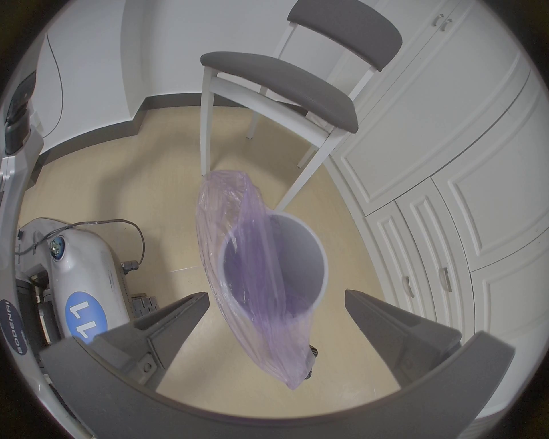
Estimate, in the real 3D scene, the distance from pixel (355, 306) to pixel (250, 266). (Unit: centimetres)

18.0 centimetres

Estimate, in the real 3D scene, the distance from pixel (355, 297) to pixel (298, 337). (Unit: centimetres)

21.5 centimetres

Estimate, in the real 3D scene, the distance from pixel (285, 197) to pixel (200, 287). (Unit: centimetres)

39.3 centimetres

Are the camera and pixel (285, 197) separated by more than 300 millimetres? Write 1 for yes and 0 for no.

1

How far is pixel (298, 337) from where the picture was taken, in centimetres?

21.9 centimetres

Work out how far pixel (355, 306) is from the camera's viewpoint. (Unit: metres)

0.076 metres

